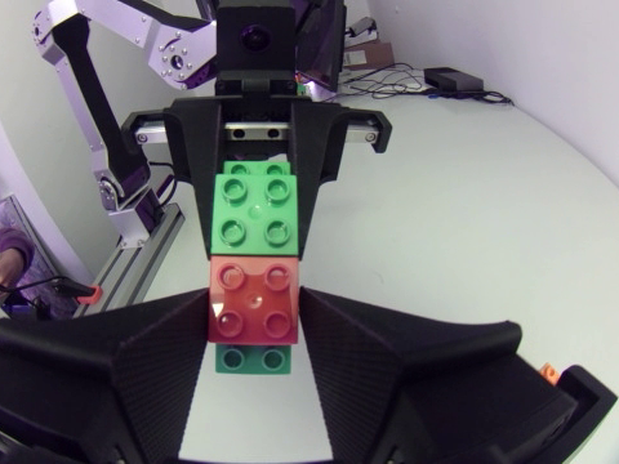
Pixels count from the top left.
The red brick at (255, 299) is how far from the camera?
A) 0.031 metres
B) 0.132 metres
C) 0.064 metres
B
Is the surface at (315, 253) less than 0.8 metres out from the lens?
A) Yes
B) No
A
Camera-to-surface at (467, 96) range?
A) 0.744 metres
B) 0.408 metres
A
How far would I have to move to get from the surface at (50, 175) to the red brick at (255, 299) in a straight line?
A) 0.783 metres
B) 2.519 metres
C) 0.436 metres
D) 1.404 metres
D
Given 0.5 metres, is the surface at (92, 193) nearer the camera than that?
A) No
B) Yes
A
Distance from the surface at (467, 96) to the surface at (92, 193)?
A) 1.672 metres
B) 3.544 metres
A
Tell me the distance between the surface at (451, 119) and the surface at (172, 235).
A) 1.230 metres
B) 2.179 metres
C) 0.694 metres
C
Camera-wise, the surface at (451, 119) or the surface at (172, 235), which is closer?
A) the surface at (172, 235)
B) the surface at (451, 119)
A
